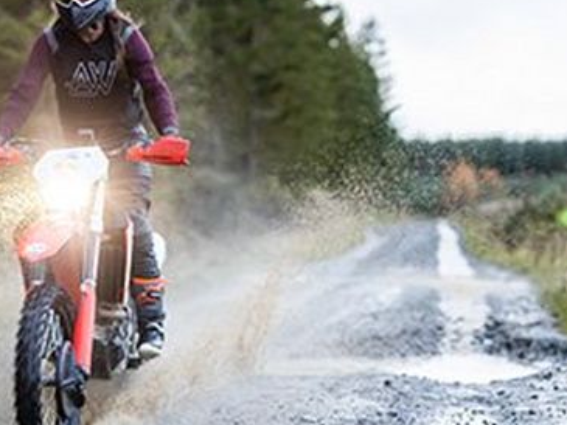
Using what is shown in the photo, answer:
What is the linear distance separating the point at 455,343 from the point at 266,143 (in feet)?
97.1

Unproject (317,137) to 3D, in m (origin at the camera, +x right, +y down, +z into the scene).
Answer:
(1.23, -2.71, 44.00)

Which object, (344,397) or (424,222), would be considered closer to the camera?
(344,397)

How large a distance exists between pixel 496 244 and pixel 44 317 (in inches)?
982

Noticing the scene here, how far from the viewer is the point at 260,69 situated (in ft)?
126

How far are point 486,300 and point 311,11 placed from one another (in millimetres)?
29556

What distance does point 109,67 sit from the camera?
699 cm

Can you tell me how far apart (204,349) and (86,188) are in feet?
12.3

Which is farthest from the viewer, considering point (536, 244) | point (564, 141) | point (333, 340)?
point (564, 141)

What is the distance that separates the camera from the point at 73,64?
275 inches

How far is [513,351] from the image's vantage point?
10.9 m

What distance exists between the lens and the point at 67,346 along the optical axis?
6067 mm

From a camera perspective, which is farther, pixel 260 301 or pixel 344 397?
pixel 260 301

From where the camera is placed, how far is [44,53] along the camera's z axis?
6.97m

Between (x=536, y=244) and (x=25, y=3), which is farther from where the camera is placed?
(x=536, y=244)

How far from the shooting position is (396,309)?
45.2ft

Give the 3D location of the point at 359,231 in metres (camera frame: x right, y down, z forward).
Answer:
(1.82, 0.46, 29.25)

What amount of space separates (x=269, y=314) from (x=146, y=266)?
12.7 feet

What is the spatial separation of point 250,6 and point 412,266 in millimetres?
17121

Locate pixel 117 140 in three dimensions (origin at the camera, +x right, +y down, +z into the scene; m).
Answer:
(-0.97, -0.42, 7.15)

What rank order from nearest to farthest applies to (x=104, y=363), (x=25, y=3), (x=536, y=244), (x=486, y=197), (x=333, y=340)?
(x=104, y=363)
(x=333, y=340)
(x=25, y=3)
(x=536, y=244)
(x=486, y=197)

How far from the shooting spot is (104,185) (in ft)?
21.1

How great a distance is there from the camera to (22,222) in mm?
6293
